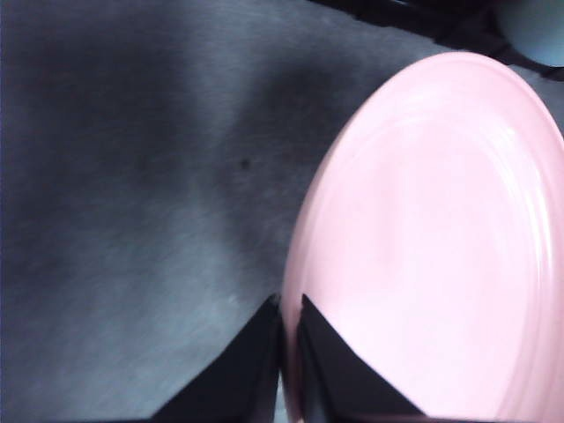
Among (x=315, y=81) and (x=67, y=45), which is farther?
(x=315, y=81)

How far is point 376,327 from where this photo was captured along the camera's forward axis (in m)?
0.169

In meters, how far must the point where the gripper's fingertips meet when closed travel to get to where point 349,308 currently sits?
0.045

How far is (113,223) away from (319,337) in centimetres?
13.0

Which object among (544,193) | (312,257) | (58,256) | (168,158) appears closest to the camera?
(312,257)

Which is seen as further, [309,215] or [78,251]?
[78,251]

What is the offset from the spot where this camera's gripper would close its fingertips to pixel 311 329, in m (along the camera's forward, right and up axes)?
(-0.025, 0.005, 0.001)

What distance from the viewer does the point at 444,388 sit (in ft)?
0.635

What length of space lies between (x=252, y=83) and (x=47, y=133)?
4.10 inches

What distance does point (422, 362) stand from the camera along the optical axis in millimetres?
186

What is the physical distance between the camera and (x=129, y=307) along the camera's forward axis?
188mm

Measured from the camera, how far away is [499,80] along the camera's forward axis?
0.611ft

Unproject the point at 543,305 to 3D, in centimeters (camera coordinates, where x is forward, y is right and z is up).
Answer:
(23.2, 14.7, -5.4)

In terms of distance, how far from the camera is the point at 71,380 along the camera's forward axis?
17.6cm

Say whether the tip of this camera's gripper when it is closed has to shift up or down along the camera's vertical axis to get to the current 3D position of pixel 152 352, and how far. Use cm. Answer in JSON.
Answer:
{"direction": "down", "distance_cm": 3.7}

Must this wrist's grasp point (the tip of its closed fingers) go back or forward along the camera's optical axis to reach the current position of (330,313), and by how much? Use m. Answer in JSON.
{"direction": "forward", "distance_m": 0.031}

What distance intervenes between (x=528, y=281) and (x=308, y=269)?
15.7cm

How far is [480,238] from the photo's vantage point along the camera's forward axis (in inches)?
8.43

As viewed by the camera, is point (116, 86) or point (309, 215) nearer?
point (309, 215)

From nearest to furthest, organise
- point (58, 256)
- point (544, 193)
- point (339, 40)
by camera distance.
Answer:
point (58, 256)
point (544, 193)
point (339, 40)

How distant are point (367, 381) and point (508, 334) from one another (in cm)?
18.4

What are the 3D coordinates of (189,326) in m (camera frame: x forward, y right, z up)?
(0.201, -0.050, -0.057)

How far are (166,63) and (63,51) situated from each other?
4.5cm

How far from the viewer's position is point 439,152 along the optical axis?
19.3cm

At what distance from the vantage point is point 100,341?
0.182 meters

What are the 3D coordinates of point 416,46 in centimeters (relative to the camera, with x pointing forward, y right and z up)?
(28.2, 9.0, 11.6)
